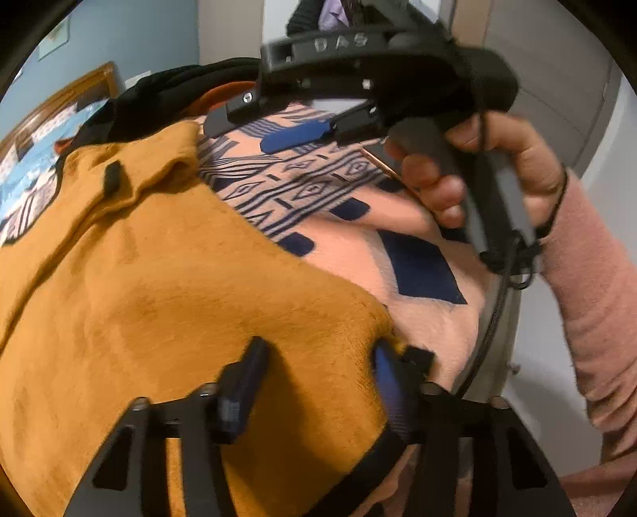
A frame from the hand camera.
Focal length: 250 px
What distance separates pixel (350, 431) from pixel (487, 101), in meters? 0.174 m
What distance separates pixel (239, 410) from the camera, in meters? 0.069 m
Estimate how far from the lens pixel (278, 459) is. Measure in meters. 0.087 m
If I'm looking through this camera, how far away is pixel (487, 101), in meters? 0.077 m
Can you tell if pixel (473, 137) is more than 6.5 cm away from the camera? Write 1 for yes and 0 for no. 1
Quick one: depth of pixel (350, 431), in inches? 3.7 in
